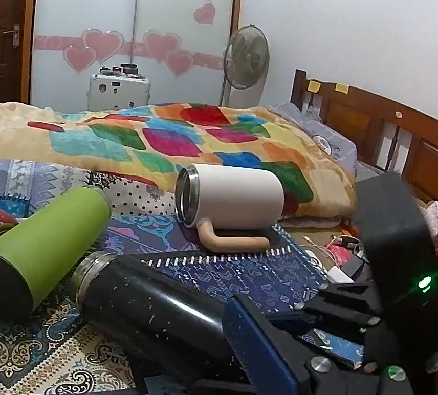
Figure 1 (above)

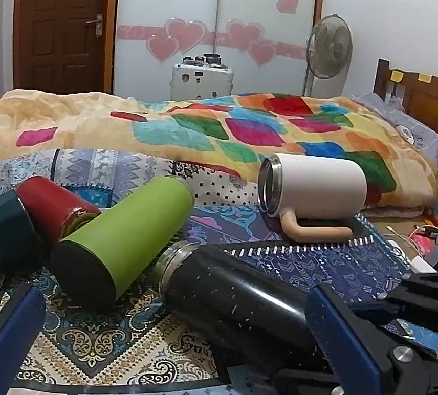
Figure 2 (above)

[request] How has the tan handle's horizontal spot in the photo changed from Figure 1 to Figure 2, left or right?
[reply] Right.
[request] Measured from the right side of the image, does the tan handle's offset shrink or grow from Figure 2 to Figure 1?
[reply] Grow.
